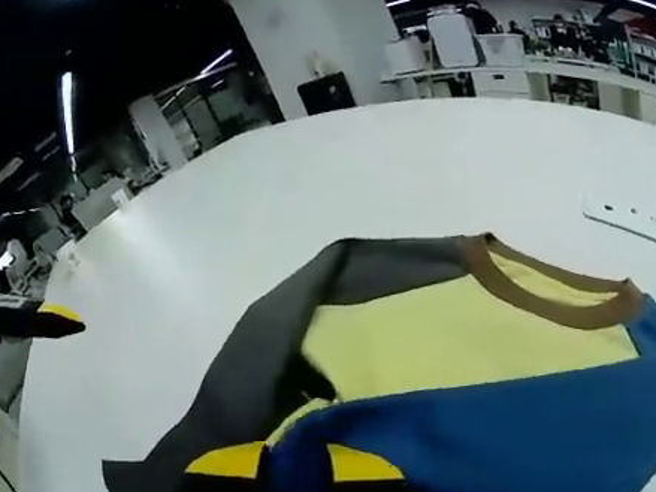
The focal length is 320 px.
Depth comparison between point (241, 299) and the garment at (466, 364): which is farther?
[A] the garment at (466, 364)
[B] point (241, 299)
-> B
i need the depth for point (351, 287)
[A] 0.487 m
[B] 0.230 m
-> B
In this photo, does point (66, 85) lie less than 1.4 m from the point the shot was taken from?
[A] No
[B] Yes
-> A
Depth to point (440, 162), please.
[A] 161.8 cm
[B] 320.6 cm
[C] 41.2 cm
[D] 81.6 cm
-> C
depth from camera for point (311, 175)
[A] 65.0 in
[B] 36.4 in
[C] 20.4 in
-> C
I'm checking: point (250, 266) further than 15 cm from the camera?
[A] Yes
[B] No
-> A
